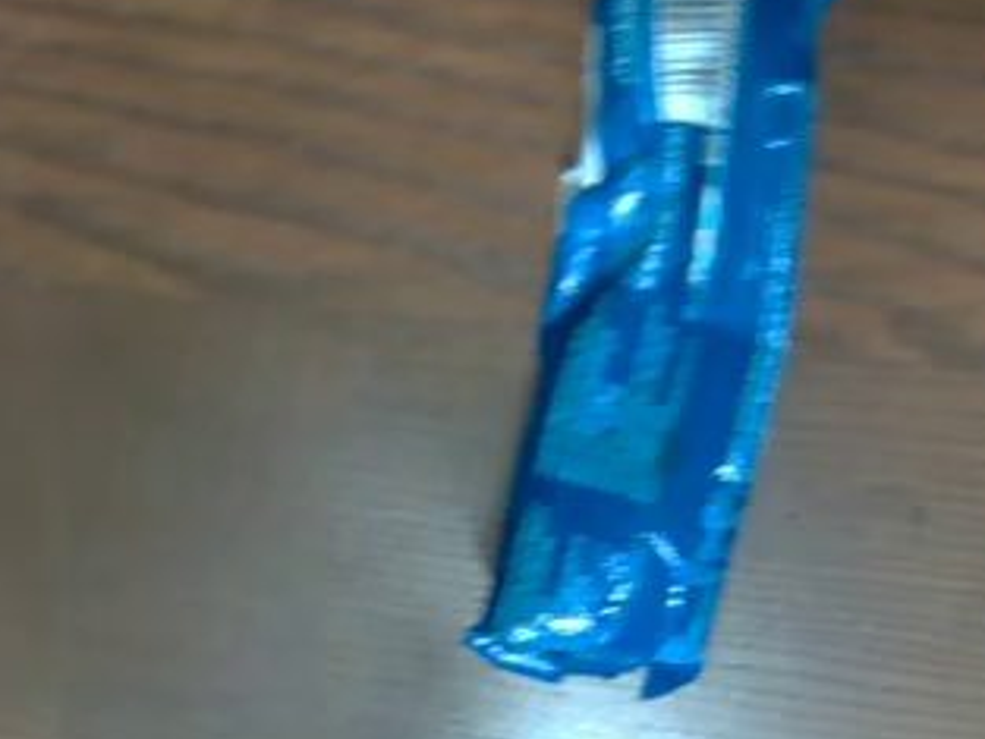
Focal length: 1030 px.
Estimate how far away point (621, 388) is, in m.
0.224
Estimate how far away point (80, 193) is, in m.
0.247
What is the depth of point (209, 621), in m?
0.271
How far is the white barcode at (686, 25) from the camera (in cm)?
19.4
